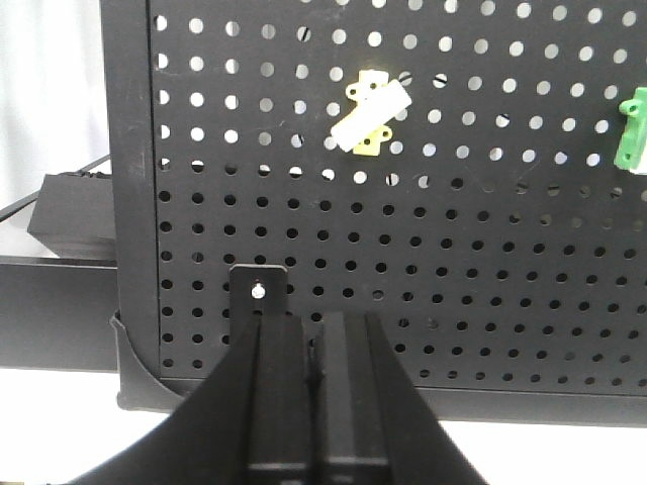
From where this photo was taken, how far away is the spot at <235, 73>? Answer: It's 228mm away.
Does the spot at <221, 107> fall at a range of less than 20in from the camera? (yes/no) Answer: yes
